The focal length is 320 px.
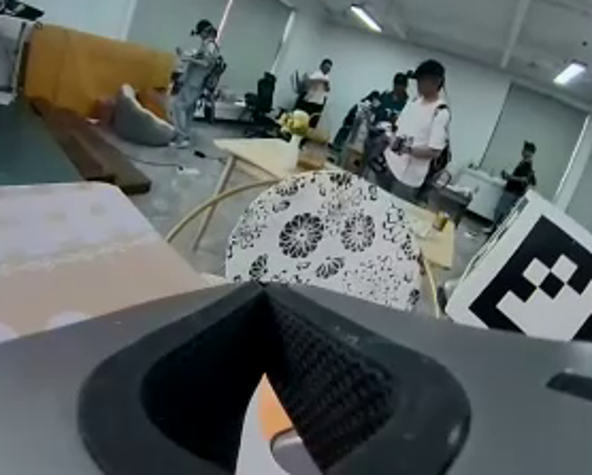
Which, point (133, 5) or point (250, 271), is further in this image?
point (133, 5)

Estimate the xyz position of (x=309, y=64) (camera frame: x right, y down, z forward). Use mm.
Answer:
(295, -2883, 4911)

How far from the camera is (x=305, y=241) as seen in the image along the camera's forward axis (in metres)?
0.698

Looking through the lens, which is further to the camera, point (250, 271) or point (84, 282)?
point (250, 271)

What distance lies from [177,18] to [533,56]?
4.974 meters

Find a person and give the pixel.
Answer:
[420,122]

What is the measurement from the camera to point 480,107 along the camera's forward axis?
476.9cm

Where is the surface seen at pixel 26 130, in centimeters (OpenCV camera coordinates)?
(-188.2, -62.0, 170.8)

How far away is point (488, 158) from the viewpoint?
5.153 metres

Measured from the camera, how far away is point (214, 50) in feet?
9.408

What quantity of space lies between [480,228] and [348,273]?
4.918 metres

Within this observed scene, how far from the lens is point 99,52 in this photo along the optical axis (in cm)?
264.2

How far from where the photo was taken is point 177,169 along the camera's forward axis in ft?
9.368

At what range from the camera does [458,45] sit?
4.438m

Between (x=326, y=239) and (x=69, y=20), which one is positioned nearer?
(x=326, y=239)

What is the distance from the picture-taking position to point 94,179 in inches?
71.13

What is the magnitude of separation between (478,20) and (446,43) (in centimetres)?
127.3

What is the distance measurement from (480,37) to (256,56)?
11.727 feet
